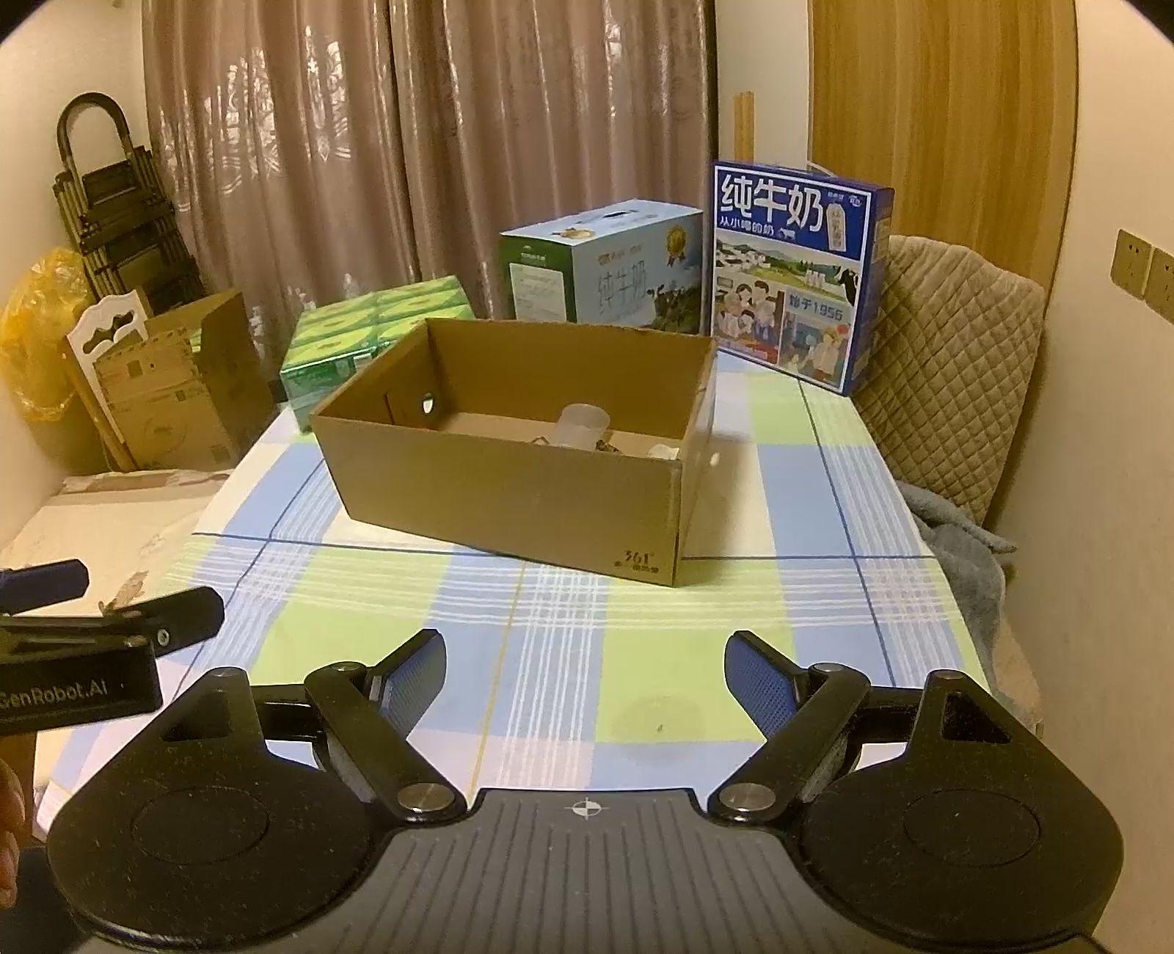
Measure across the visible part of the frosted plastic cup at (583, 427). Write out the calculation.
Real size: about 5.1 cm
Edge pixels: (559, 420), (603, 434)
Size in pixels = sqrt((603 - 559)^2 + (434 - 420)^2) = 46 px
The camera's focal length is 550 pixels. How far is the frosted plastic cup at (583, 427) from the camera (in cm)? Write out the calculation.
Distance from the camera = focal length * real size / size in pixels = 550 * 5.1 / 46 = 61.0 cm
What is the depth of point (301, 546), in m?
0.508
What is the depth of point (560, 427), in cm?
59.7
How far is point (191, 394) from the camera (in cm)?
104.3
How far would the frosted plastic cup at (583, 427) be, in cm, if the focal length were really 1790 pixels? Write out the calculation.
Distance from the camera = focal length * real size / size in pixels = 1790 * 5.1 / 46 = 198.5 cm
